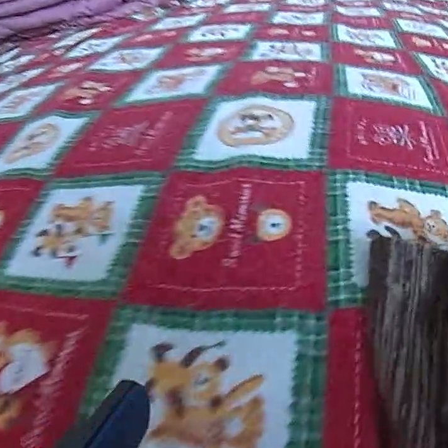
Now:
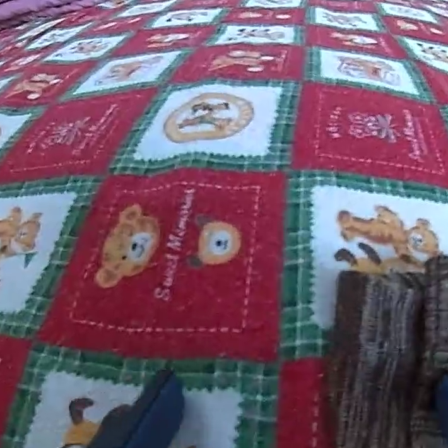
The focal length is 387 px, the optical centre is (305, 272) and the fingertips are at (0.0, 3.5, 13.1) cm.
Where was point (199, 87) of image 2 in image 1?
[244, 99]
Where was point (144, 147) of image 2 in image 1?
[201, 149]
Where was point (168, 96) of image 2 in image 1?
[217, 107]
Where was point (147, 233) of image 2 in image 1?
[212, 218]
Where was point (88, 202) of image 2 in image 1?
[156, 193]
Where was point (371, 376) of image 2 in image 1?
[398, 310]
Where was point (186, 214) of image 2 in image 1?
[245, 203]
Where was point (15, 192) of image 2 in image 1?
[83, 183]
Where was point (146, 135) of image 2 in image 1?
[203, 139]
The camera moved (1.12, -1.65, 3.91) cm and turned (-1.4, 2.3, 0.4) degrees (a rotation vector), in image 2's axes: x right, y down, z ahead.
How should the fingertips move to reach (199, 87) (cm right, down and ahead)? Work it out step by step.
Same point in image 1: (244, 99)
Lens distortion: too large to triangulate
Depth ≈ 23.4 cm
Right of the camera ≈ -7.2 cm
Down from the camera ≈ -12.6 cm
From the fingertips = (right, down, depth) - fingertips = (-7.2, -12.6, 23.4) - (0.0, 3.5, 13.1) = (-7.2, -16.1, 10.3) cm
Between the fingers? no
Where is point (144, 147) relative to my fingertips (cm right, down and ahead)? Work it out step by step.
Same point in image 1: (201, 149)
Lens distortion: too large to triangulate
Depth ≈ 19.1 cm
Right of the camera ≈ -8.8 cm
Down from the camera ≈ -6.9 cm
From the fingertips = (right, down, depth) - fingertips = (-8.8, -6.9, 19.1) - (0.0, 3.5, 13.1) = (-8.8, -10.4, 6.0) cm
Between the fingers? no
